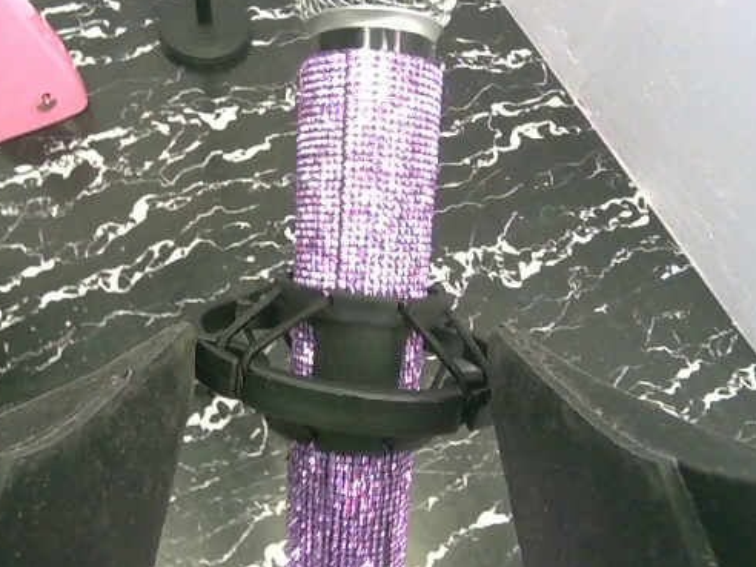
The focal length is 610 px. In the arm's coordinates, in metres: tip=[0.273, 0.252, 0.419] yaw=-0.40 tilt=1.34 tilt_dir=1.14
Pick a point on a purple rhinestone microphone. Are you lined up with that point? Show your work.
Purple rhinestone microphone: at (374, 8)
Where the gripper would land if lowered vertically: (333, 358)
Error right in the picture ~ 0.004 m
Error up in the picture ~ 0.075 m
Picture right, in the arm's axes = (cos(yaw), sin(yaw)) = (cos(-0.40), sin(-0.40)) = (0.921, -0.389)
Picture up, in the arm's axes = (-sin(yaw), cos(yaw)) = (0.389, 0.921)
Move = error right * picture right + error up * picture up = 0.004 * (0.921, -0.389) + 0.075 * (0.389, 0.921) = (0.033, 0.068) m
Goal = tip + move = (0.273, 0.252) + (0.033, 0.068) = (0.306, 0.320) m
Length of the move = sqrt(0.033**2 + 0.068**2) = 0.076 m
Lined up (within 0.02 m)? 0.076 >= 0.02, so no
